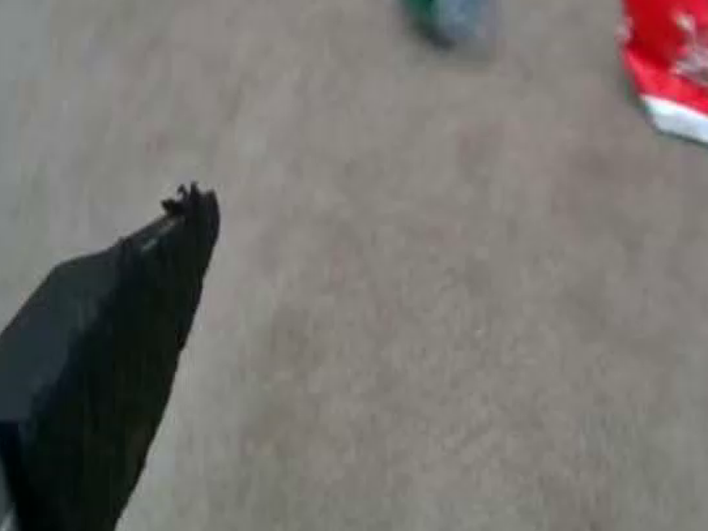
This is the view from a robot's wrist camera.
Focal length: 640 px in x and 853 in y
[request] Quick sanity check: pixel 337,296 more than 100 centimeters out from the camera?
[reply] No.
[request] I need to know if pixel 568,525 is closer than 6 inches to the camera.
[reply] No.
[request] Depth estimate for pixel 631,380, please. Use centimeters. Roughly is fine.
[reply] 37 centimeters.
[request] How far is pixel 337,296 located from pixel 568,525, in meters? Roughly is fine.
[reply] 0.18 meters.
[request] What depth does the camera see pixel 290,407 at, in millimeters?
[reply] 388 millimeters.
